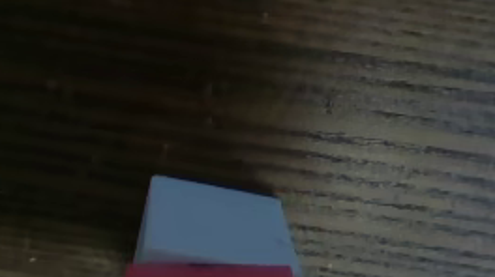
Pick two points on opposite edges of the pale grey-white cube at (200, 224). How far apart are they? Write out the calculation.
Real span: about 2.6 cm
Opposite edges: (144, 218), (289, 236)
Span in pixels = sqrt((289 - 144)^2 + (236 - 218)^2) = 146 px
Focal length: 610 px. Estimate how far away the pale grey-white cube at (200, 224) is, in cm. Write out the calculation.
Depth = focal length * real span / span in pixels = 610 * 2.6 / 146 = 10.9 cm
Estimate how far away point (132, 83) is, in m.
0.112
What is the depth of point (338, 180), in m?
0.119
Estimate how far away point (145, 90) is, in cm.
11.3
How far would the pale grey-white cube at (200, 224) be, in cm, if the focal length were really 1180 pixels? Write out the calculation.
Depth = focal length * real span / span in pixels = 1180 * 2.6 / 146 = 21.0 cm
